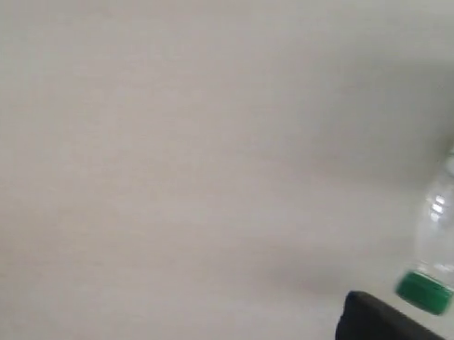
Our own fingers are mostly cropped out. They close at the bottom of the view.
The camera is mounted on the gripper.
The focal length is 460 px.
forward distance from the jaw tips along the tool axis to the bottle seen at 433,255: 20 cm
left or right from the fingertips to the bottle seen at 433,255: Right
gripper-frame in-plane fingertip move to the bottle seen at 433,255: Right 20 cm / down 8 cm
